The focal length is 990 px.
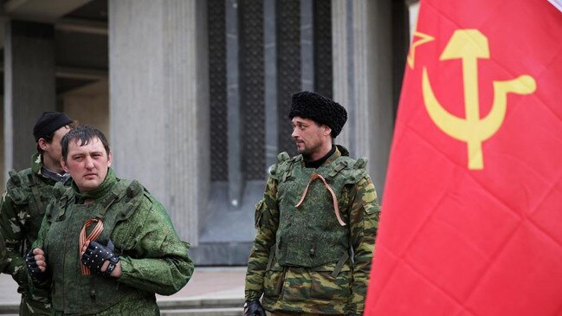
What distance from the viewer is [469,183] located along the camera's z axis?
8.54 ft

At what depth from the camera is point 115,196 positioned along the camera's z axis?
13.9ft

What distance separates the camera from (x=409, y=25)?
15.0m

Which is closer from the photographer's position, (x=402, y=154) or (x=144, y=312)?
(x=402, y=154)

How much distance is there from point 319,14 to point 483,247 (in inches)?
439

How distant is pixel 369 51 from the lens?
42.8 feet

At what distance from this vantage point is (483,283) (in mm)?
2600

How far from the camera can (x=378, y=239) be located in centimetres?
268

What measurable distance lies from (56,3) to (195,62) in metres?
6.92

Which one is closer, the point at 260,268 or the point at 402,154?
the point at 402,154

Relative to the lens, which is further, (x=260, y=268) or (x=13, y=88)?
(x=13, y=88)

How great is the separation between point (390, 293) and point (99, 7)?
63.5 ft

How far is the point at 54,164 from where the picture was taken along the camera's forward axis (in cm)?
574

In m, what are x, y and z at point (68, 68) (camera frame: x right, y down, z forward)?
(-6.19, -2.60, 29.02)

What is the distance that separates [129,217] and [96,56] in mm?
24214

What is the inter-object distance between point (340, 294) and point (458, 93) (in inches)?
90.8

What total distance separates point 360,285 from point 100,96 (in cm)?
3009

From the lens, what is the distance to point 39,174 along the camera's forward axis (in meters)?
5.69

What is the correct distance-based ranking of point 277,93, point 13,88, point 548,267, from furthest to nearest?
point 13,88
point 277,93
point 548,267

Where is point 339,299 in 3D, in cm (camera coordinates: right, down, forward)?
(28, 68, 480)

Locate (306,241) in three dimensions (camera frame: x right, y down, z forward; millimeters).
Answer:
(127, 408, 4875)

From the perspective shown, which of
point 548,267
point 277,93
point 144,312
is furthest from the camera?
point 277,93

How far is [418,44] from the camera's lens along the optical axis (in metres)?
2.73
